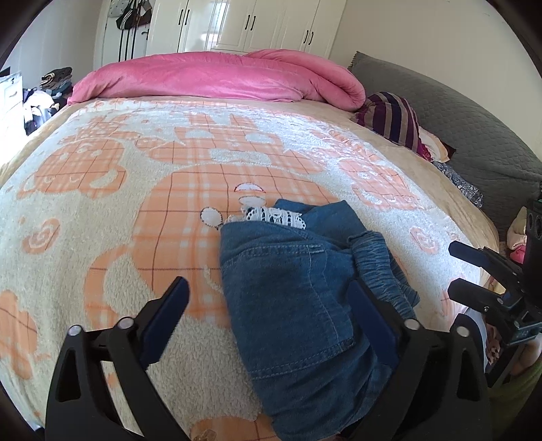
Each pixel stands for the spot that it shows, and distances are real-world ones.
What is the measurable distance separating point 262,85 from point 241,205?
724 mm

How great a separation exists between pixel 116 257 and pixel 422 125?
1.782 meters

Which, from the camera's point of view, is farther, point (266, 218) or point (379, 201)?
point (379, 201)

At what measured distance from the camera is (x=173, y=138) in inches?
13.59

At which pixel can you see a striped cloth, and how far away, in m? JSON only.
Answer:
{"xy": [396, 117], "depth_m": 0.878}

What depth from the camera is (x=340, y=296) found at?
14.6cm

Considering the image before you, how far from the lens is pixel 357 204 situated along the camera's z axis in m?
0.330

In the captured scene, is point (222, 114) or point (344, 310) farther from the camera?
point (222, 114)

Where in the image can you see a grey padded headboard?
(467, 129)

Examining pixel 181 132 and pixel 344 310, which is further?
pixel 181 132

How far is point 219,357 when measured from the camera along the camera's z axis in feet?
0.428

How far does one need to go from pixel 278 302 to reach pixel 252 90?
0.831 m

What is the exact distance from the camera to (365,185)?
38.8cm

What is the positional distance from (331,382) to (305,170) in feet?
1.100

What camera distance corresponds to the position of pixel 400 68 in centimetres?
119.3

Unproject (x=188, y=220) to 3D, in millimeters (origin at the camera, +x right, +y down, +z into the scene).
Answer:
(-90, -3, 218)

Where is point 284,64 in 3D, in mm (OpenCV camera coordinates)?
(82, -910, 929)

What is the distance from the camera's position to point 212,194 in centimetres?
25.9

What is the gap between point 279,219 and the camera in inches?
8.05

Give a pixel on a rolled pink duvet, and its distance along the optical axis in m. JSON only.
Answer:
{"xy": [220, 80], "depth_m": 0.641}
